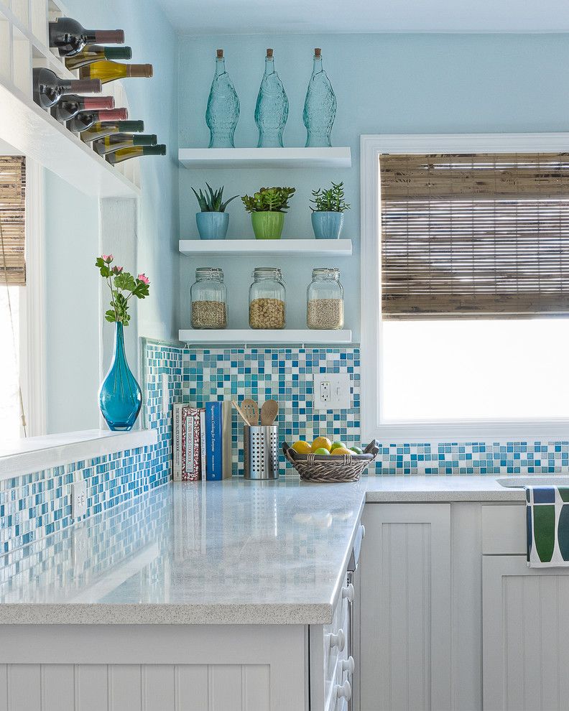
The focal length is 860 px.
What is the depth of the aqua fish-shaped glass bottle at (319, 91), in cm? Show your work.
Edges: (320, 48), (306, 147)
Real size ≈ 38.9 cm
Apparent size = √((320 - 306)² + (147 - 48)²) = 100 px
Depth = focal length · real size / apparent size = 860 · 38.9 / 100 = 334.5 cm
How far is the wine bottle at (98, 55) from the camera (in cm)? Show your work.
Edges: (64, 60), (131, 49)
Real size ≈ 16.2 cm
Apparent size = √((131 - 64)² + (60 - 49)²) = 68 px
Depth = focal length · real size / apparent size = 860 · 16.2 / 68 = 204.9 cm
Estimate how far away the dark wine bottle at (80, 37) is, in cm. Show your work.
Edges: (48, 37), (124, 37)
Real size ≈ 17.1 cm
Apparent size = 124 - 48 = 76 px
Depth = focal length · real size / apparent size = 860 · 17.1 / 76 = 193.5 cm
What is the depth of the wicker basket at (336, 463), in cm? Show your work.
Edges: (282, 451), (379, 449)
Real size ≈ 34.1 cm
Apparent size = √((379 - 282)² + (451 - 449)²) = 97 px
Depth = focal length · real size / apparent size = 860 · 34.1 / 97 = 302.3 cm
